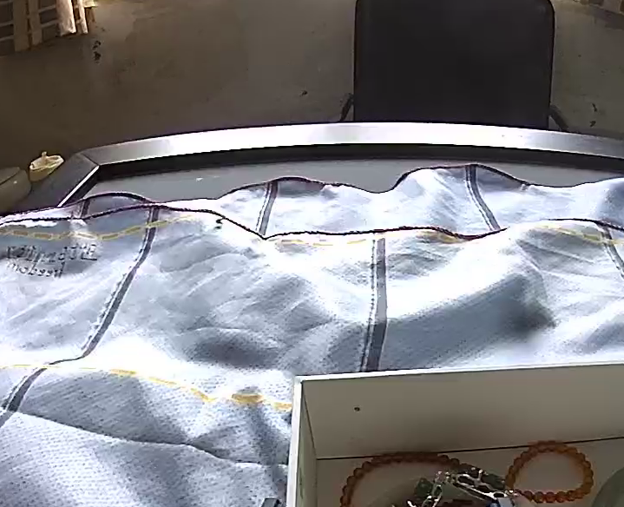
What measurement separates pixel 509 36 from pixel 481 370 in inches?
42.23

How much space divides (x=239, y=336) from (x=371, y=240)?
118 millimetres

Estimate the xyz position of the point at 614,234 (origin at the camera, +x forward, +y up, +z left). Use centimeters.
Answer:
(33.4, 2.2, -20.9)

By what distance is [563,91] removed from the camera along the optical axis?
1133mm

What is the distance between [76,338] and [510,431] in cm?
23.6

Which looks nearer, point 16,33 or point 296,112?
point 16,33

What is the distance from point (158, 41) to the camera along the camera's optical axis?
1182 millimetres

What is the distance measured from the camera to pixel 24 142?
1294mm

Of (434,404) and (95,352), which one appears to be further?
(95,352)

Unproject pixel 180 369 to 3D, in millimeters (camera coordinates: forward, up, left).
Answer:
(244, -52, 63)

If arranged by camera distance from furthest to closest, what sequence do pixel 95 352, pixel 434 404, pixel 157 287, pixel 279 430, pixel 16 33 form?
pixel 16 33
pixel 157 287
pixel 95 352
pixel 279 430
pixel 434 404

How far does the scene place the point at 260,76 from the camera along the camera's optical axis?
1.217m

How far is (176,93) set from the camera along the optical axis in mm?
1246

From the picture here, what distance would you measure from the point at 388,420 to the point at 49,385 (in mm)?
153

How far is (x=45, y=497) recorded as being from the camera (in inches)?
6.47

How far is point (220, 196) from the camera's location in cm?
42.4

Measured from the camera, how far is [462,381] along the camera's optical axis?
0.168m

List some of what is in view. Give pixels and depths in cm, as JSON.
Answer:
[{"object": "white open box", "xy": [518, 409], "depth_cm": 17.4}, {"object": "black chair", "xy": [455, 49], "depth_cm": 106.6}, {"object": "small ceramic jar", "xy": [10, 183], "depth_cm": 114.1}, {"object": "cloth", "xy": [84, 413], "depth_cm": 20.9}, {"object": "dark-framed table", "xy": [388, 140], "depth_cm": 47.9}]
